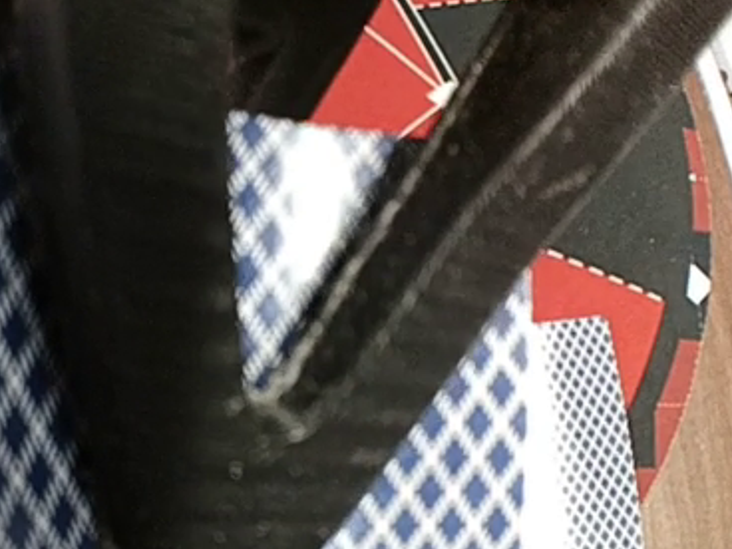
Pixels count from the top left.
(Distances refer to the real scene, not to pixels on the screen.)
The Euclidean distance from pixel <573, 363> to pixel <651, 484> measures 0.046 meters.
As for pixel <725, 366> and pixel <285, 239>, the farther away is pixel <725, 366>.
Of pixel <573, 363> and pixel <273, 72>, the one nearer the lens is pixel <273, 72>.
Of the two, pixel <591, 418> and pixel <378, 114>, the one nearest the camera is pixel <591, 418>.
